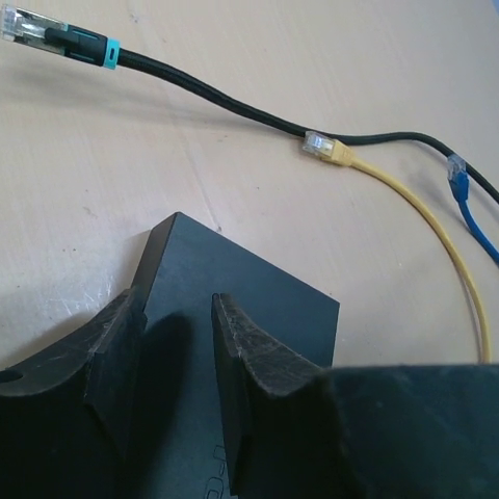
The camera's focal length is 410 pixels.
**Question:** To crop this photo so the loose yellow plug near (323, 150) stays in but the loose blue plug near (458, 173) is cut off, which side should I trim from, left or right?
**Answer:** right

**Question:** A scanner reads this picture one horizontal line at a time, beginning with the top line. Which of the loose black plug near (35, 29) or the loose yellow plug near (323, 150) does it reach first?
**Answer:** the loose black plug

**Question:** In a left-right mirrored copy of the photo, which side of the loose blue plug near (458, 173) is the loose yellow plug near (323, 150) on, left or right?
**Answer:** right

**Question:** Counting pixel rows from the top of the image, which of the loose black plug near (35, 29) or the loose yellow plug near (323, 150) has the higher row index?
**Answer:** the loose yellow plug

